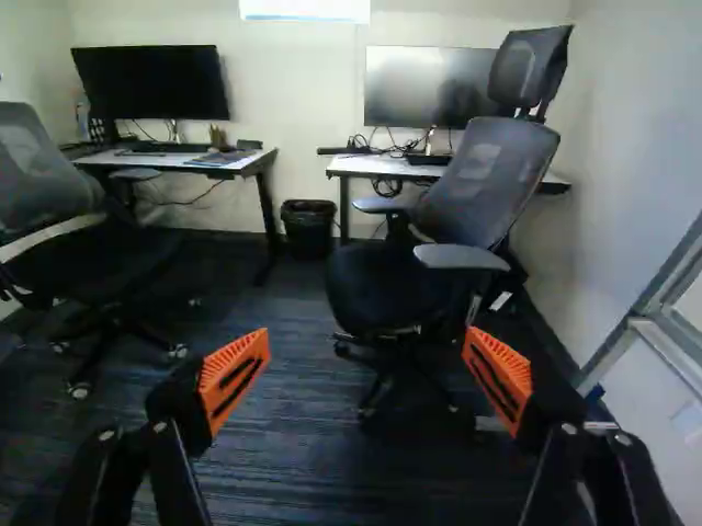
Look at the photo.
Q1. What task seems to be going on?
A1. The open gripper is facing an office area but isn't holding anything, so no clear task is visible.

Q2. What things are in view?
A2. Two office chairs, two desks with monitors, a black trash bin, cables and an orange-tipped gripper are in view.

Q3. Depth check: which is nearer the camera, the spot at pixel (358, 252) or the spot at pixel (518, 129)?
A3. The spot at pixel (518, 129) sits closer.

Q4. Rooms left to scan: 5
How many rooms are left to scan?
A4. There are 5 rooms left to scan.

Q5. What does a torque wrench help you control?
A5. It helps you control how tightly a bolt or nut is turned.

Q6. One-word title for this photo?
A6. Office

